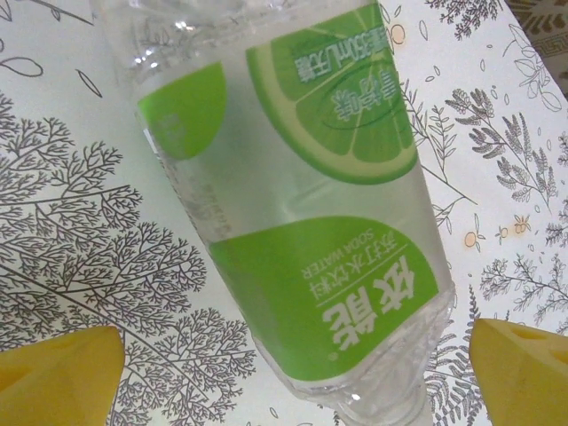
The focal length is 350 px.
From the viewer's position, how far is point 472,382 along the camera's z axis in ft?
0.656

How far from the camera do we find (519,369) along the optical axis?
2.87 inches

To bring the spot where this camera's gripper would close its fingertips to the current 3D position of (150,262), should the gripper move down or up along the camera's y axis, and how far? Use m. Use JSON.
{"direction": "up", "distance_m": 0.019}

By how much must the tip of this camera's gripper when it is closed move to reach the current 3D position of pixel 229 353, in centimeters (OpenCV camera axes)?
(-2.3, 1.8, 3.5)

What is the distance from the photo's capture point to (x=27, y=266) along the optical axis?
97mm

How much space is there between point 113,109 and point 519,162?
19.8 centimetres

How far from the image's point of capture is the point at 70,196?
9.9 centimetres

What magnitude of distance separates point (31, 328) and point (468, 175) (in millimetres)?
186

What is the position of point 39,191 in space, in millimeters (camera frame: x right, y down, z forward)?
(-69, -6, 95)

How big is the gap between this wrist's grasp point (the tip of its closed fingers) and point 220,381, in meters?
0.052

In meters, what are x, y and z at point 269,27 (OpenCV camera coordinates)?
(-0.003, -0.034, 0.062)

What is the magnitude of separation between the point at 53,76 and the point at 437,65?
5.68 inches

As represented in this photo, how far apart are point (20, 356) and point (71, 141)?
5.6 centimetres

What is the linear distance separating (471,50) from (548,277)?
0.503ft

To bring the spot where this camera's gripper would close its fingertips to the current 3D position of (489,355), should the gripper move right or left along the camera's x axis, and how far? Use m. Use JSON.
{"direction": "right", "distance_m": 0.048}

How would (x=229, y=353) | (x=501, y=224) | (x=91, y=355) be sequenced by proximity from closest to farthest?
(x=91, y=355) → (x=229, y=353) → (x=501, y=224)

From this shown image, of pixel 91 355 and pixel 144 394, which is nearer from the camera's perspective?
pixel 91 355

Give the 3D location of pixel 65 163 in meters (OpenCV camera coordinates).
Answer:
(-0.063, -0.014, 0.097)

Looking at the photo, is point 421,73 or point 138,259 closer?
point 138,259

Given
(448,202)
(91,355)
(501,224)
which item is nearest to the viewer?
(91,355)

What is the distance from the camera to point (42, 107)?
0.093m

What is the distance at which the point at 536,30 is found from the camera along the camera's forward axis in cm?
18.7

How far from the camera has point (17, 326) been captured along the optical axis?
9.8 centimetres

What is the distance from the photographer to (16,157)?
0.301ft

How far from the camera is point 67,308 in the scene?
10.3 cm

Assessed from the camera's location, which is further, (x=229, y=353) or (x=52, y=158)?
(x=229, y=353)
